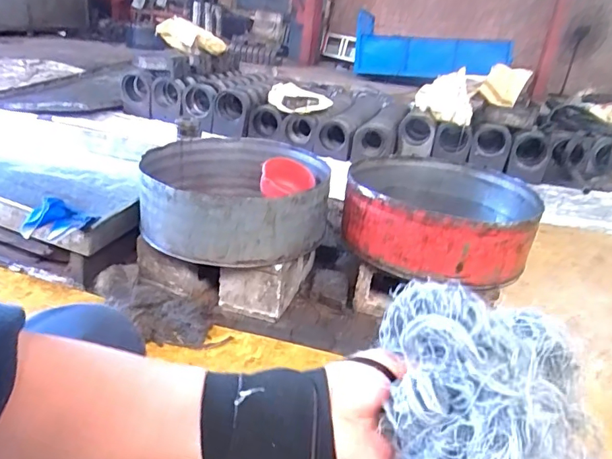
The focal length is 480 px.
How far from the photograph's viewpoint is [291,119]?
9.524 feet

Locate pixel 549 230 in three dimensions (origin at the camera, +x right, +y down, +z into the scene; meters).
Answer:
(1.054, 0.004, 2.089)

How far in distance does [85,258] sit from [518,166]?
7.358ft

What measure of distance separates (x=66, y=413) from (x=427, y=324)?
0.730ft

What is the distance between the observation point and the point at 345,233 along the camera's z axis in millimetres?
1379

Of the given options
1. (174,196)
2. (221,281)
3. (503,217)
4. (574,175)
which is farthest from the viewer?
(574,175)

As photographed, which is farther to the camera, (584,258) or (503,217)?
(584,258)

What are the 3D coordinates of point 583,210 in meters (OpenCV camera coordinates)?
(1.334, -0.093, 2.313)

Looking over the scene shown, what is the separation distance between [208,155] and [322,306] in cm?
65.6

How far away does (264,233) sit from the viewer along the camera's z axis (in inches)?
47.63

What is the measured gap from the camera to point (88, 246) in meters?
1.30

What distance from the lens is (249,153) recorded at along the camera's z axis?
5.427ft

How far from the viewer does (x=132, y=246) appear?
1.46 metres

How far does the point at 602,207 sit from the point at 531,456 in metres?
2.50

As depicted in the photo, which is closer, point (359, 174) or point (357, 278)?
point (357, 278)

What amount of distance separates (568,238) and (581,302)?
55.2 cm

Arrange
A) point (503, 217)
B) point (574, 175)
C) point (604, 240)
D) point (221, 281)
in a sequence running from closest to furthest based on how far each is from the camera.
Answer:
point (221, 281) < point (503, 217) < point (604, 240) < point (574, 175)

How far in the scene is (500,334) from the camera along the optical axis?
0.28 meters

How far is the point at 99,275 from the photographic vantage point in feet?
4.68

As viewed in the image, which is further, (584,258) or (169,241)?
(584,258)

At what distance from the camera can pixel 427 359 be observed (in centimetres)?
29.5

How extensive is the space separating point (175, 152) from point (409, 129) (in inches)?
65.92

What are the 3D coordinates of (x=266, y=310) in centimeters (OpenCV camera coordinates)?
(-11.2, 22.6, 134.9)
